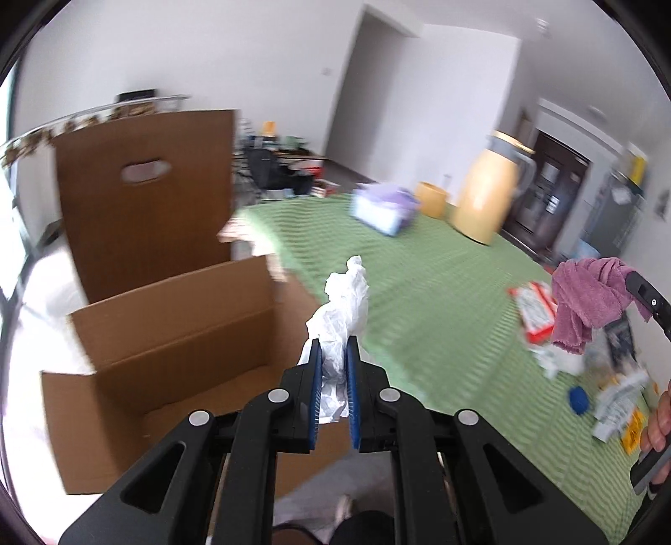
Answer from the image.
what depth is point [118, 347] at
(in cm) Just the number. 23.1
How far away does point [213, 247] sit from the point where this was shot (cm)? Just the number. 51.8
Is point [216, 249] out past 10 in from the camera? yes
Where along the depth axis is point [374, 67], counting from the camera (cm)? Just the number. 275.9
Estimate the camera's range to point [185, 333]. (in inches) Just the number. 11.7
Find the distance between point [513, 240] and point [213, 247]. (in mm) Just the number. 4762
